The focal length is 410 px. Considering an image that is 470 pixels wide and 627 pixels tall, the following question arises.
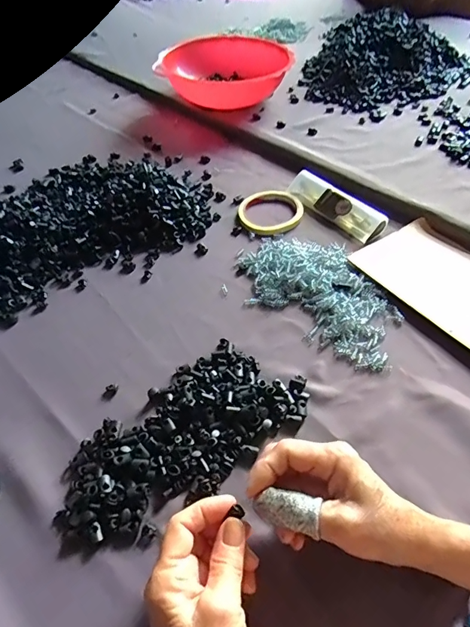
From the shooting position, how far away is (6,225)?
0.516 metres

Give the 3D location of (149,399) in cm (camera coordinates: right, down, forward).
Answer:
(-8.1, 8.1, 39.3)

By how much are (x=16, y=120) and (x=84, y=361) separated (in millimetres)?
641

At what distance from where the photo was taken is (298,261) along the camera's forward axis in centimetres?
50.1

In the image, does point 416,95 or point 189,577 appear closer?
point 189,577

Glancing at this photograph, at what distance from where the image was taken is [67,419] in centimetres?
38.6

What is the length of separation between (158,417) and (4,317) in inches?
9.14

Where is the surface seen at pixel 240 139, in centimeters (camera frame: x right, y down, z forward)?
(0.9, -31.3, 74.4)

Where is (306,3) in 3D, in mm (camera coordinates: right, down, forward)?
(237, -1028, 1375)

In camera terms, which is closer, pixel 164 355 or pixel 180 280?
pixel 164 355

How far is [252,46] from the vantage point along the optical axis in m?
0.845

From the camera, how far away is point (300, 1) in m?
1.395

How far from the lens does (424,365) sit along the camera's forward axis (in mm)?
424

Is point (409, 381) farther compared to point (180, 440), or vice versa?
point (409, 381)

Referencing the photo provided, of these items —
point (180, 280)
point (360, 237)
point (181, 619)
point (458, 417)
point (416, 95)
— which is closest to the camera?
point (181, 619)

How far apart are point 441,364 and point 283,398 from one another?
17.3 cm

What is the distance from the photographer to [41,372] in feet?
1.385

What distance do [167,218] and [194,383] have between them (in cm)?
26.0

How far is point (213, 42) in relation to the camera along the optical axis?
0.854 meters

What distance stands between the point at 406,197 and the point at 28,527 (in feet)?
1.936

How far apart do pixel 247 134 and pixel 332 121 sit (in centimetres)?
16.4

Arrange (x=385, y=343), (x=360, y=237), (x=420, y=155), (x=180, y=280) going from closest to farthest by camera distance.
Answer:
(x=385, y=343) < (x=180, y=280) < (x=360, y=237) < (x=420, y=155)

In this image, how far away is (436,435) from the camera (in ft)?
1.217
